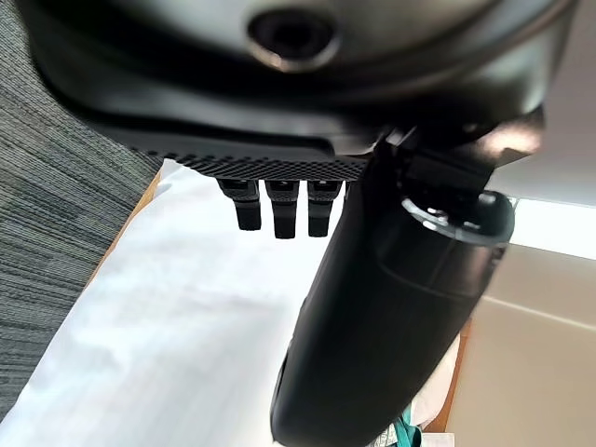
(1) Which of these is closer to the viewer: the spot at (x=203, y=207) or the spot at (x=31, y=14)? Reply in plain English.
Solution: Of the spot at (x=203, y=207) and the spot at (x=31, y=14), nearest the camera position is the spot at (x=31, y=14).
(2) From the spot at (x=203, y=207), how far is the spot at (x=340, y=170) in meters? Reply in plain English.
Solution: The vector from the spot at (x=203, y=207) to the spot at (x=340, y=170) has a length of 0.271m.
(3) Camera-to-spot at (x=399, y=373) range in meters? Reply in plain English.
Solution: The scene depth at the spot at (x=399, y=373) is 0.066m.
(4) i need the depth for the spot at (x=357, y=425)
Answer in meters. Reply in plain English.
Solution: From the viewpoint of this photo, the spot at (x=357, y=425) is 0.076m away.
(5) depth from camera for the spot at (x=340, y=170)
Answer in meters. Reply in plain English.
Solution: From the lens, the spot at (x=340, y=170) is about 0.087m away.
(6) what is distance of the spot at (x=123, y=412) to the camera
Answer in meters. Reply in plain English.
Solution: From the viewpoint of this photo, the spot at (x=123, y=412) is 0.274m away.
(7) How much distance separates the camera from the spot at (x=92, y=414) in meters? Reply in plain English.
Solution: From the lens, the spot at (x=92, y=414) is about 0.278m away.
